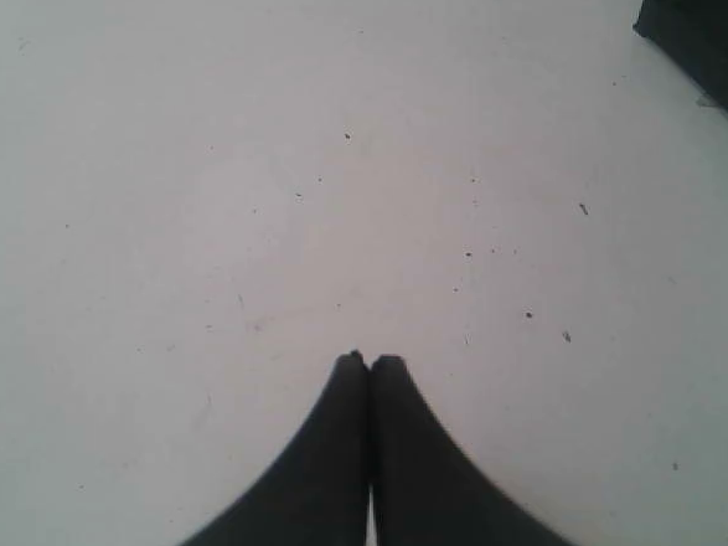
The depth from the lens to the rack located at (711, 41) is 37.4cm.
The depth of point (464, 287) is 29.0cm.
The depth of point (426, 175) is 34.2cm.
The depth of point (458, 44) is 42.2cm.
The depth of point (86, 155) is 36.4cm.
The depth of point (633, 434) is 24.0cm.
